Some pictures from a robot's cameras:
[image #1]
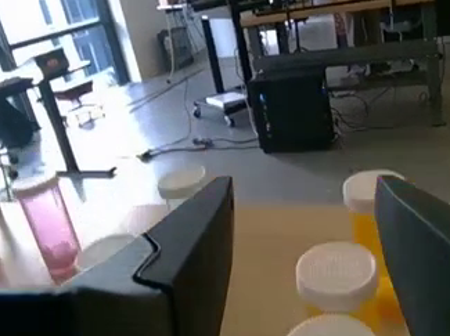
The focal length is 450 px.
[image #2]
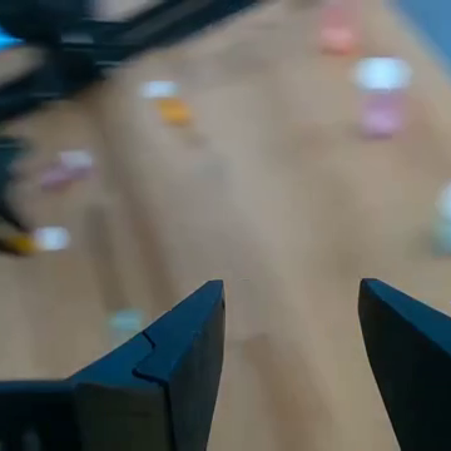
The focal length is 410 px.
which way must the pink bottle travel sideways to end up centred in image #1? right
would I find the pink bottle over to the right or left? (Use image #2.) right
